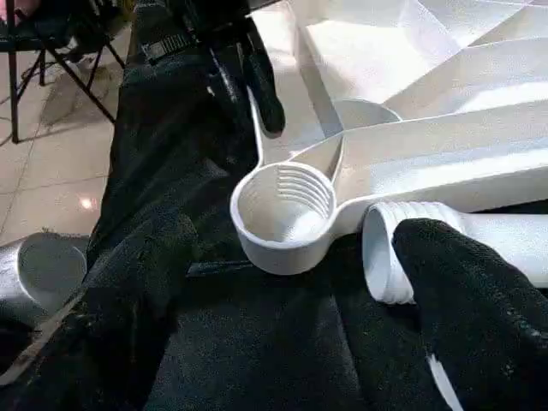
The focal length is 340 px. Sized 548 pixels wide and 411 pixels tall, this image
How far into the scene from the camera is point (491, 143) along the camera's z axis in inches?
8.76

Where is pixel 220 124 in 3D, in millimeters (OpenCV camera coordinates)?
(-43, -70, 278)

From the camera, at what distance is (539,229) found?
0.157 metres

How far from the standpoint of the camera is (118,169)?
251 mm

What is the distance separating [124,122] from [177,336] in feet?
0.641

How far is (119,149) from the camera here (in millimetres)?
265

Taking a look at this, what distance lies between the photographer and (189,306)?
0.615ft

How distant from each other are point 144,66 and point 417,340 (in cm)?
34.0

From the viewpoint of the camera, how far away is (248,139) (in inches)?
10.34

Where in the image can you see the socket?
(282,211)

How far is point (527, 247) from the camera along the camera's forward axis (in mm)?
152

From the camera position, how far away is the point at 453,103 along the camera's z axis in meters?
0.262

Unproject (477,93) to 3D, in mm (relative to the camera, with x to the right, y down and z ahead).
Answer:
(165, -93, 268)
